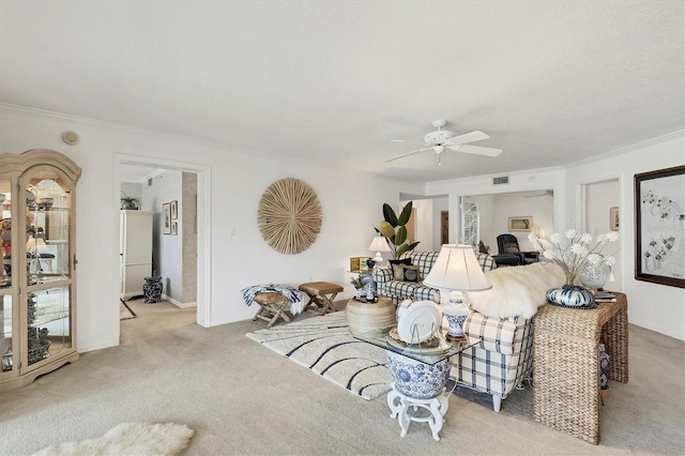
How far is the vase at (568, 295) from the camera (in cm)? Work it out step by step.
Opposite edges: (546, 294), (595, 299)
True span ≈ 33.8 cm
Span in the image = √((595 - 546)² + (299 - 294)²) = 49 px
Focal length ≈ 330 px
Depth = focal length · true span / span in the image = 330 · 33.8 / 49 = 227.6 cm
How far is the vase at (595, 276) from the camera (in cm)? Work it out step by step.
Opposite edges: (578, 276), (611, 276)
True span ≈ 25.1 cm
Span in the image = 611 - 578 = 33 px
Depth = focal length · true span / span in the image = 330 · 25.1 / 33 = 251.0 cm
